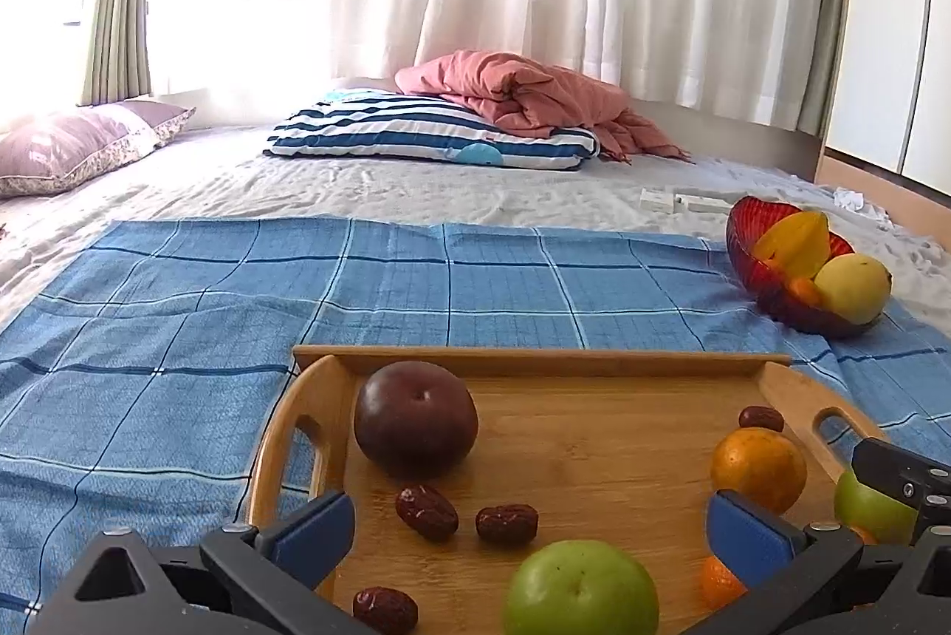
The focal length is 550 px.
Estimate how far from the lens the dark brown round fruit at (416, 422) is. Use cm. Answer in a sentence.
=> Seen from the camera, the dark brown round fruit at (416, 422) lies at a depth of 26.3 cm.
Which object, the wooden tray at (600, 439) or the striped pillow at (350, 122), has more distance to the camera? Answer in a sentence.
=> Between the wooden tray at (600, 439) and the striped pillow at (350, 122), the greater distance from the camera belongs to the striped pillow.
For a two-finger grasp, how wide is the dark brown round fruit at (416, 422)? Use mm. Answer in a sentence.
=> The physical width of the dark brown round fruit at (416, 422) comes out to 63 mm.
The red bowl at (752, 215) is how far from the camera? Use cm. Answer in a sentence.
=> The red bowl at (752, 215) has a depth from the camera of 61.1 cm.
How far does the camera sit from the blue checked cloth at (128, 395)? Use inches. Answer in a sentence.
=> The blue checked cloth at (128, 395) sits 11.8 in from the camera.
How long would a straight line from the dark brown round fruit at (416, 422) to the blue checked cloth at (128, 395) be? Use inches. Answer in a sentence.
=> The distance of the dark brown round fruit at (416, 422) from the blue checked cloth at (128, 395) is about 8.8 in.
